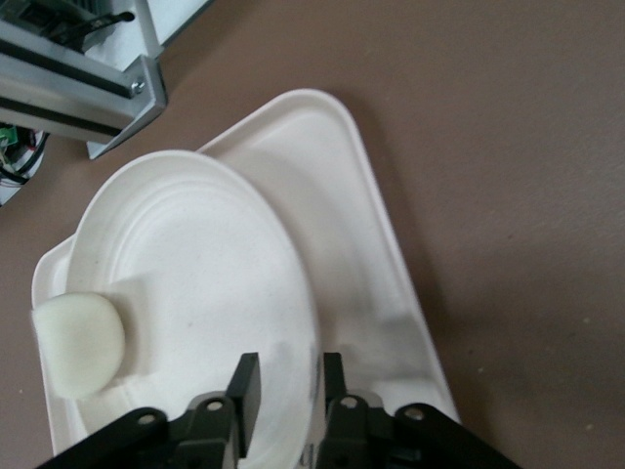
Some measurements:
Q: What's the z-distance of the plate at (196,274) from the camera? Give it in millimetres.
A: 221 mm
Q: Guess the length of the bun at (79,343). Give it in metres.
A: 0.06 m
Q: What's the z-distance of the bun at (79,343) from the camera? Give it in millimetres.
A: 214 mm
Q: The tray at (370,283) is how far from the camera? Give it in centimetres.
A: 17 cm
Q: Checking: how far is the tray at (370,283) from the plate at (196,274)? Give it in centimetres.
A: 11 cm
